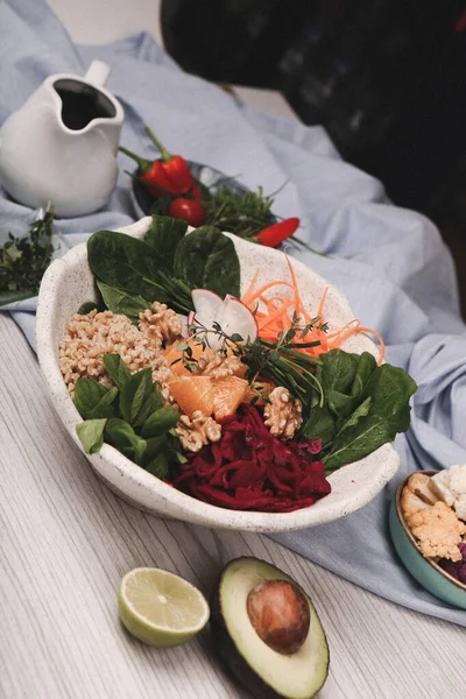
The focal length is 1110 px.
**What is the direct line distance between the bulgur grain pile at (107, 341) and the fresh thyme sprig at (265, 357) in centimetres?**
I'd say 10.4 centimetres.

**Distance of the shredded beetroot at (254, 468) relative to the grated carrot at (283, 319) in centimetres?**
About 15.2 centimetres, straight-line.

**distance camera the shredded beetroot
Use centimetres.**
It's about 67.4 centimetres away.

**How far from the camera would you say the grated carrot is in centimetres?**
79.2 centimetres, roughly.

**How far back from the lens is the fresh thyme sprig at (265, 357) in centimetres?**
Its depth is about 72.9 centimetres.

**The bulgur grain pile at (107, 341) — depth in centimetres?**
Approximately 70.3 centimetres.

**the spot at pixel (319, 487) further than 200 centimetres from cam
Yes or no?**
no

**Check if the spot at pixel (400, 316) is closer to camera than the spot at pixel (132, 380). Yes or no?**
no

